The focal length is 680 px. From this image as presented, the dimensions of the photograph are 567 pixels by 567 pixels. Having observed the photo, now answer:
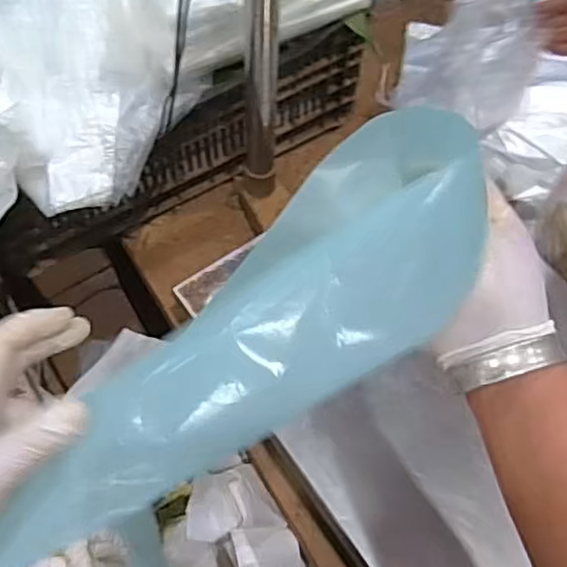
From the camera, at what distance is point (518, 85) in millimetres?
930

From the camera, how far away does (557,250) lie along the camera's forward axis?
939mm

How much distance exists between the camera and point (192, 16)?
2.500 feet

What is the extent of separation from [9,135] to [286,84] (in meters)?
0.413

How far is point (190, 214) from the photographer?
3.306 ft

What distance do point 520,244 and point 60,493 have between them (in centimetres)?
28.1

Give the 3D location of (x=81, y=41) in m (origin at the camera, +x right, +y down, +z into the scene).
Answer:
(-0.222, -0.267, 0.712)

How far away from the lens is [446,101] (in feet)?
3.156

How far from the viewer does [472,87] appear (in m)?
0.919

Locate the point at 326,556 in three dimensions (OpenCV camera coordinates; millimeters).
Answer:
(46, 313, 821)

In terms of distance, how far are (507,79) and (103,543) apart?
0.754 meters

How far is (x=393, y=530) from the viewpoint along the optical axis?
0.722 meters

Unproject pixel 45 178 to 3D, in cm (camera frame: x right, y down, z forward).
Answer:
(-25.3, -11.3, 69.6)

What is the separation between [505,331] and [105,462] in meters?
0.217

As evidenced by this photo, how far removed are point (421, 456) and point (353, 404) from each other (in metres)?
0.087

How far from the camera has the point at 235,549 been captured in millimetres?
814

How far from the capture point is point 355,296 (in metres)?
0.331
